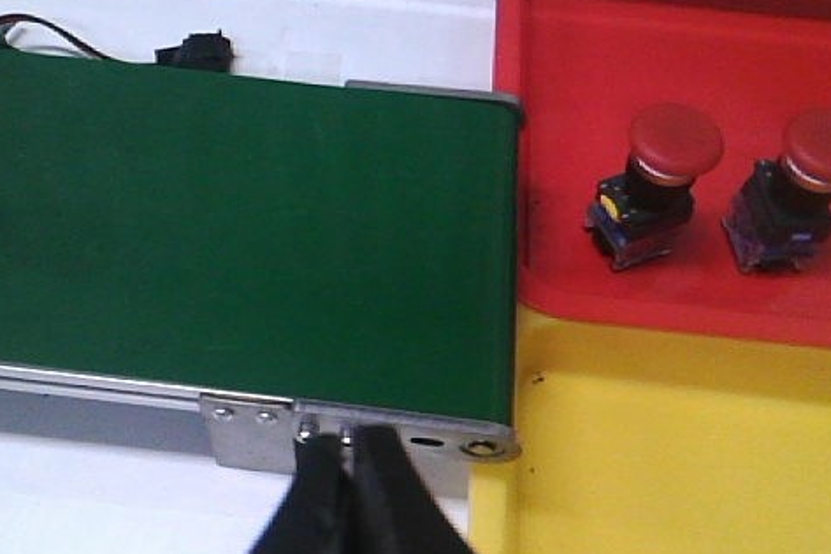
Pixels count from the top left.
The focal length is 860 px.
For horizontal centring in the image, the red button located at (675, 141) has to move to the left.
Considering the red tray located at (621, 23) and the yellow tray located at (698, 516), the object farther from the gripper's fingertips is the red tray.
Sliding the red button over to the yellow tray located at (698, 516) would move it in the image in this vertical direction: down.
